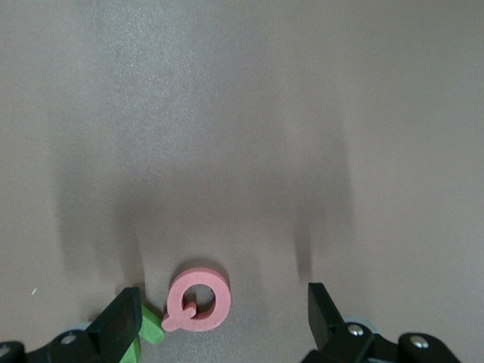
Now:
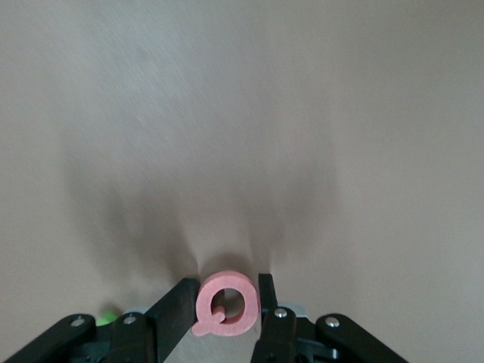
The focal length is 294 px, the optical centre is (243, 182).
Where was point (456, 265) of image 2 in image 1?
[424, 223]
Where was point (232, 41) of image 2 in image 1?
out of view
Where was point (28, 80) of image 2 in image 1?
out of view
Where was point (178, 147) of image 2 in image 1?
[123, 102]
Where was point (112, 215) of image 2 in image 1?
[57, 175]
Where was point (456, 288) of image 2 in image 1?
[425, 247]
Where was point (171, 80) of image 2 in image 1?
[113, 31]
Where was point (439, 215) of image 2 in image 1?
[405, 170]
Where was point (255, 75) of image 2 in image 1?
[202, 24]
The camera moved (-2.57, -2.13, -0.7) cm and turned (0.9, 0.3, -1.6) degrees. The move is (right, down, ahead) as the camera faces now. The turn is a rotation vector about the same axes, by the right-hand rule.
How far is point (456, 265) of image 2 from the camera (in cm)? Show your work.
Same point in image 1: (424, 223)
Lens distortion: small
Without the rotation = (424, 223) rotated by (-0.9, -0.3, 1.6) degrees = (421, 233)
Shift in x = 421 − 456 = -35 px
Pixels from centre = 421 − 243 = 178 px
Depth = (focal length × move right − pixels from centre × move ahead) ÷ shift = (294 × (-2.57) − 178 × (-0.7)) ÷ (-35) = (-755.58 − (-124.6)) ÷ (-35) = -630.98 ÷ (-35) = 18.0 cm
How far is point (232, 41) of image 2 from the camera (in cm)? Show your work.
Same point in image 1: out of view, so can't triangulate
Depth by eye ≈ 15.4 cm
